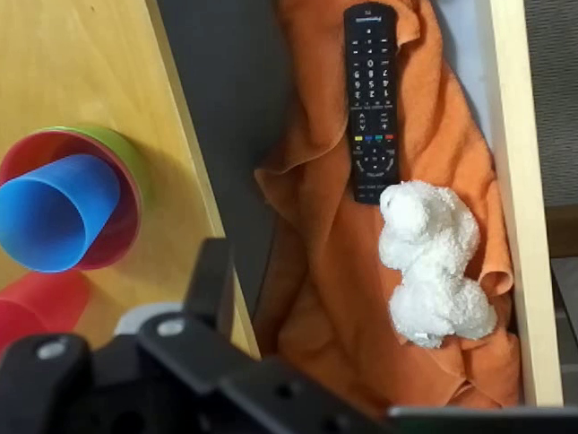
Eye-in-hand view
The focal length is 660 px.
(1) To make the centring error on the white plush toy worse, should the camera be rotated left or right?
Solution: Left
(2) To shove the white plush toy toward the middle of the image, which side of it do you press on, right or left?
Solution: Right
